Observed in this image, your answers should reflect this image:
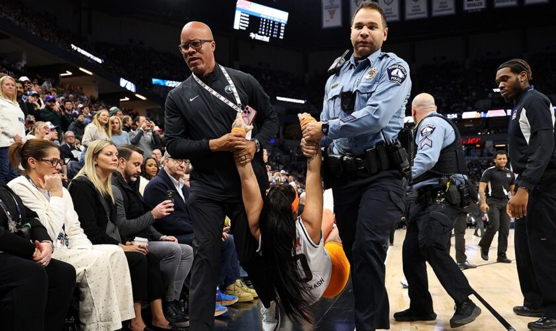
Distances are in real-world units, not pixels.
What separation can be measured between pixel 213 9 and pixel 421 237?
24072 millimetres

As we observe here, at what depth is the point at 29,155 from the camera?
3.24 metres

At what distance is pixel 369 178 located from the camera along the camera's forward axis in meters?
2.70

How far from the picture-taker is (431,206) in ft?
12.4

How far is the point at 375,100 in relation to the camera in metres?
2.64

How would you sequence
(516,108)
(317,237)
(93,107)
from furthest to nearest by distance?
(93,107) > (516,108) > (317,237)

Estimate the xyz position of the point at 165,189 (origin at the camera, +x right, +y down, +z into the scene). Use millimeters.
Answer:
(-1078, 226, 4598)

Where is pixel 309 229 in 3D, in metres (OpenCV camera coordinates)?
(0.19, 0.39, 2.92)

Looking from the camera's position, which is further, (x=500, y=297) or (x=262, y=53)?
(x=262, y=53)

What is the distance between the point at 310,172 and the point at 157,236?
205 cm

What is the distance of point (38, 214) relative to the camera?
3137 mm

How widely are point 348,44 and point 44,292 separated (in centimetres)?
2980

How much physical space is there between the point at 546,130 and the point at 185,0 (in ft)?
78.0

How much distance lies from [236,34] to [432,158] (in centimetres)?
2554

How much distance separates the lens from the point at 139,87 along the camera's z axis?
72.9 ft

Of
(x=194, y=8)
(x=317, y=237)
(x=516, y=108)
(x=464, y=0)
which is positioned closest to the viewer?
(x=317, y=237)

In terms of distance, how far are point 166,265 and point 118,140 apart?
349cm

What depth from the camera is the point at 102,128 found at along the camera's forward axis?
6.74 m

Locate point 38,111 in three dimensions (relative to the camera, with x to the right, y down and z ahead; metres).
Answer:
(-4.08, -0.92, 8.15)

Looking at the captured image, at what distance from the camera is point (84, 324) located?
10.4 feet

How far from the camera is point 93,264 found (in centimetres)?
318

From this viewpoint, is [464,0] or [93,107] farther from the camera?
[464,0]

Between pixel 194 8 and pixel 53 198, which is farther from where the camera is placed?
pixel 194 8
